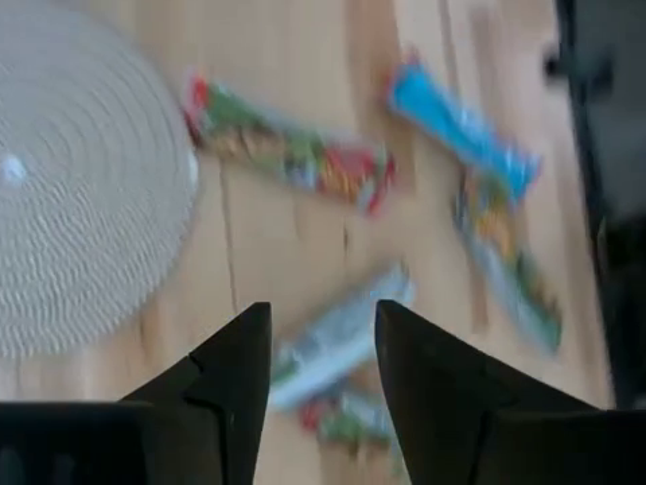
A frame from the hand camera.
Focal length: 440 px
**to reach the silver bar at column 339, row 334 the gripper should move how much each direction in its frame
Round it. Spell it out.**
Right one inch, down three inches, forward five inches

